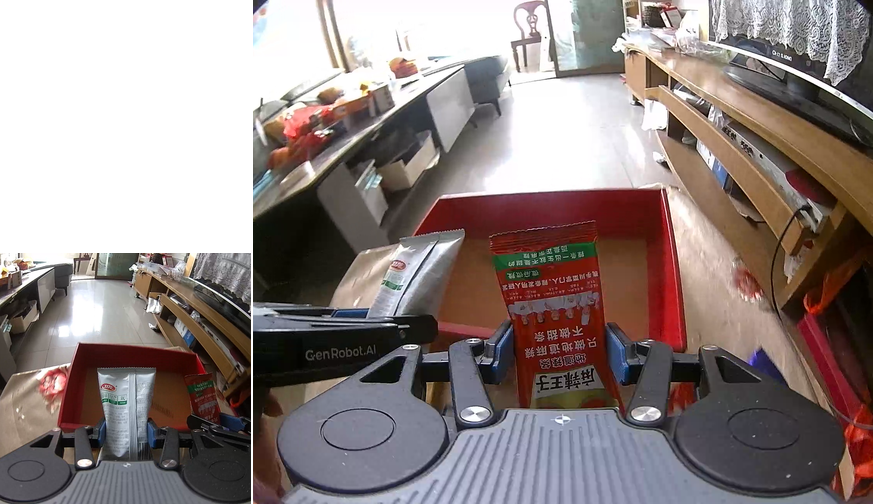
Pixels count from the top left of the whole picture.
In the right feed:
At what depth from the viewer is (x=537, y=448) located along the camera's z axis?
4.6 cm

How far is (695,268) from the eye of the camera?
0.29 meters

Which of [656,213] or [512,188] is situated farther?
[512,188]

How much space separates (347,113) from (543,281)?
100.8 cm

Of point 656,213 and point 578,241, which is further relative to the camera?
point 656,213

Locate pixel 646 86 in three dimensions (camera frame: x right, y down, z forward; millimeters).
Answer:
(360, -767, 1051)

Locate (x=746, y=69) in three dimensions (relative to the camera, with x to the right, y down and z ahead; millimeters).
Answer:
(620, -658, 666)

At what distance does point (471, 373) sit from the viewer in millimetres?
74

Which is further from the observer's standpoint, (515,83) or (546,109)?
(515,83)

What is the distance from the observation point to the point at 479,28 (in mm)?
2388

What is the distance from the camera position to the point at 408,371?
0.07 metres

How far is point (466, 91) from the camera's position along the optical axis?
1242 mm

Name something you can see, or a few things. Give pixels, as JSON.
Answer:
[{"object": "green band", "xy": [547, 256]}]

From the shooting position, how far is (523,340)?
0.12 metres

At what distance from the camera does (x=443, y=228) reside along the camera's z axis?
0.34 m

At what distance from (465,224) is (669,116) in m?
0.76

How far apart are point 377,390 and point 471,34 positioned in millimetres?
3702

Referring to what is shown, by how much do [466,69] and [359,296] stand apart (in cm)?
145.0
